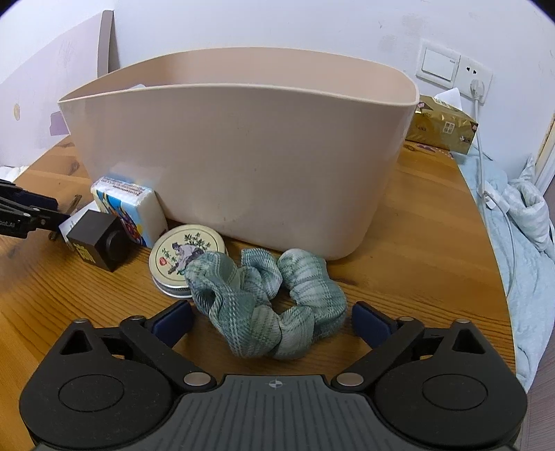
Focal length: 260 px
Taking depth into account, what's the distance between the colourful tissue pack at (128, 208) and the round tin at (184, 253)? (in inches) Digits only.

2.1

I want to know how far the spot at pixel (477, 248) is from the spot at pixel (259, 42). (in inches) Digits only.

22.1

does the camera sit more than 3 inches from the dark brown cube at (101, 243)
Reply YES or NO.

YES

Tell me how far into the scene the round tin at (184, 253) sits, measured from the camera. (in inches) Digits only.

6.4

Need the farther of the beige tub at (243, 156) and the colourful tissue pack at (128, 208) from the camera.

colourful tissue pack

what is distance of the gold box at (441, 128) to the camera
(in inches) Digits only.

12.3

At what distance from the camera does the spot at pixel (259, 42) appear? (in inches) Digits only.

17.4

